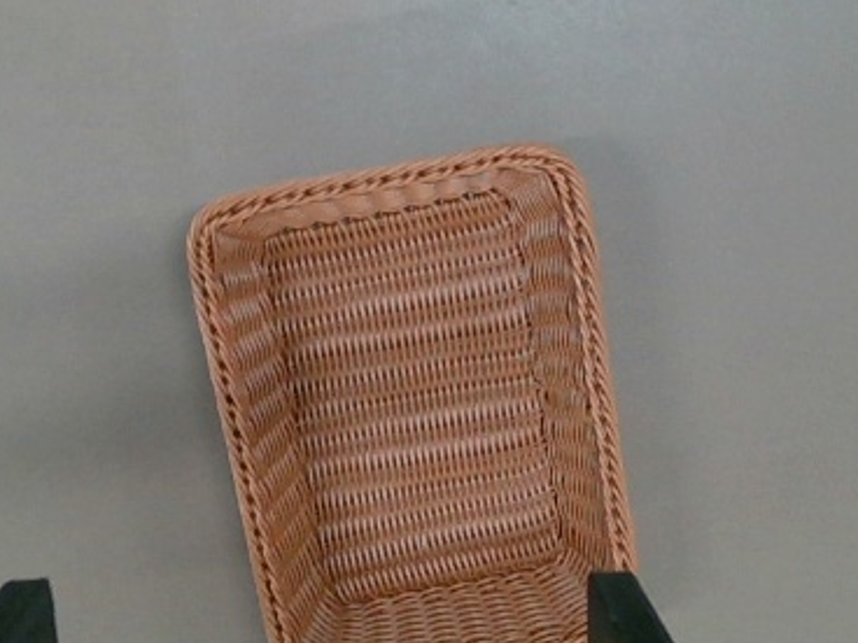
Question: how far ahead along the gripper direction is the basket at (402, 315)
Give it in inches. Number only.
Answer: 17.6

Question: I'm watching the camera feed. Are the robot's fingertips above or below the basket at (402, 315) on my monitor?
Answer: below

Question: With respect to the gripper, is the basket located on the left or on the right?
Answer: right

